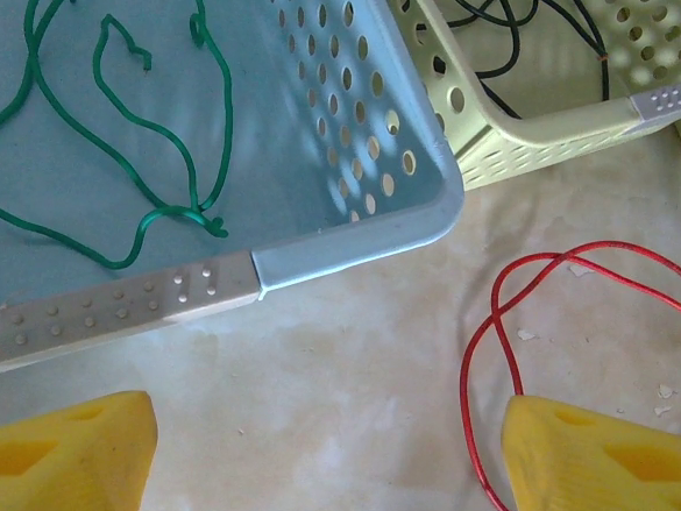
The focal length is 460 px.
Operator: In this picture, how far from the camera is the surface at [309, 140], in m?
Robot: Roughly 0.210 metres
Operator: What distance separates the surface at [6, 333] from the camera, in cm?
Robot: Roughly 8.7 centimetres
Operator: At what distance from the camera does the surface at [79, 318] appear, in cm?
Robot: Roughly 9.2 centimetres
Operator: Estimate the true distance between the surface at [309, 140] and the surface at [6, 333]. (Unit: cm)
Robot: Roughly 15.0 centimetres
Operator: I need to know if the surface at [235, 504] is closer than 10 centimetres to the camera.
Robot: No
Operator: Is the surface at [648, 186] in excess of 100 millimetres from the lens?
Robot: Yes
